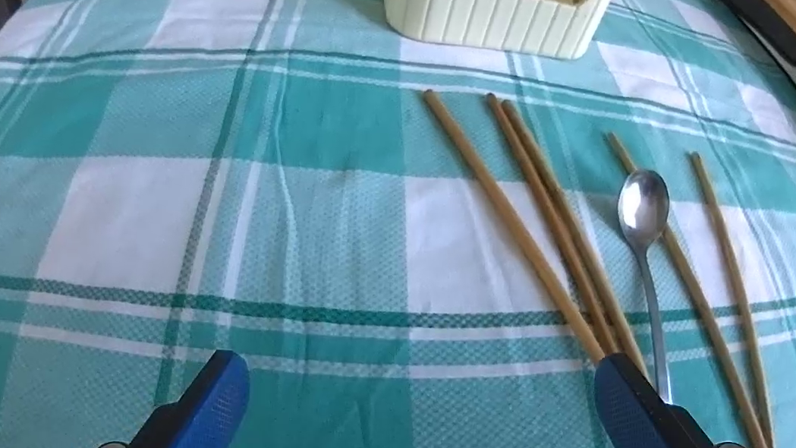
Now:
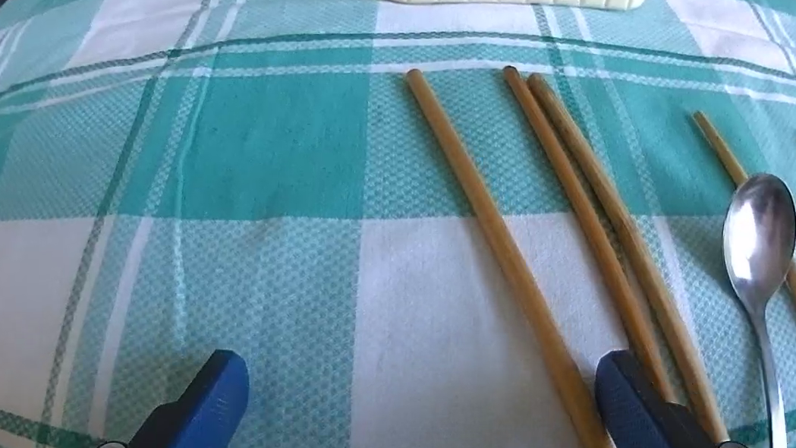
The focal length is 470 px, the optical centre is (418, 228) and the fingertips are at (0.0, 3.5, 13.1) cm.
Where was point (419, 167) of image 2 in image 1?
[436, 149]
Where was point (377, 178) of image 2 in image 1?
[412, 152]
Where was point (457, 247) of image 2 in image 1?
[461, 195]
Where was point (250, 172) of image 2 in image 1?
[328, 140]
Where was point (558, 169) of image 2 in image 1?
[519, 158]
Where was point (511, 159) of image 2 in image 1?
[490, 149]
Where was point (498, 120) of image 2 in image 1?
[482, 126]
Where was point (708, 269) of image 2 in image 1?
[610, 224]
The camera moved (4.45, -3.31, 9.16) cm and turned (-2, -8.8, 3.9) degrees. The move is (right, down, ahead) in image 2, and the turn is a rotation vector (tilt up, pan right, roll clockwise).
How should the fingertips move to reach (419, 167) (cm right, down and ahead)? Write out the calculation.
Same point in image 1: (436, 149)
Lens distortion: small
Corrected for the turn = (436, 149) rotated by (2, 8.8, -3.9) degrees = (503, 127)
Parallax in x = 503 − 419 = 84 px
Pixels from centre = 503 − 418 = 85 px
Depth = (focal length × move right − pixels from centre × move ahead) / parallax = (470 × 4.45 − 85 × 9.16) / 84 = (2091.5 − 778.6) / 84 = 1312.9 / 84 = 15.6 cm
Right of the camera = (x − centre x) × depth / focal length = (419 − 418) × 15.6 / 470 = 0.0 cm
Down from the camera = (y − centre y) × depth / focal length = (167 − 228) × 15.6 / 470 = -2.0 cm
Offset = (right, down, depth) − fingertips = (0.0, -2.0, 15.6) − (0.0, 3.5, 13.1) = (0.0, -5.5, 2.5) cm
Between the fingers? no
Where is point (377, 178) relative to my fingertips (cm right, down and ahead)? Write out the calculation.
Same point in image 1: (412, 152)
Lens distortion: small
Corrected for the turn = (412, 152) rotated by (2, 8.8, -3.9) degrees = (479, 132)
Parallax in x = 479 − 377 = 102 px
Pixels from centre = 479 − 418 = 61 px
Depth = (focal length × move right − pixels from centre × move ahead) / parallax = (470 × 4.45 − 61 × 9.16) / 102 = (2091.5 − 558.76) / 102 = 1532.74 / 102 = 15.0 cm
Right of the camera = (x − centre x) × depth / focal length = (377 − 418) × 15.0 / 470 = -1.3 cm
Down from the camera = (y − centre y) × depth / focal length = (178 − 228) × 15.0 / 470 = -1.6 cm
Offset = (right, down, depth) − fingertips = (-1.3, -1.6, 15.0) − (0.0, 3.5, 13.1) = (-1.3, -5.1, 1.9) cm
Between the fingers? no
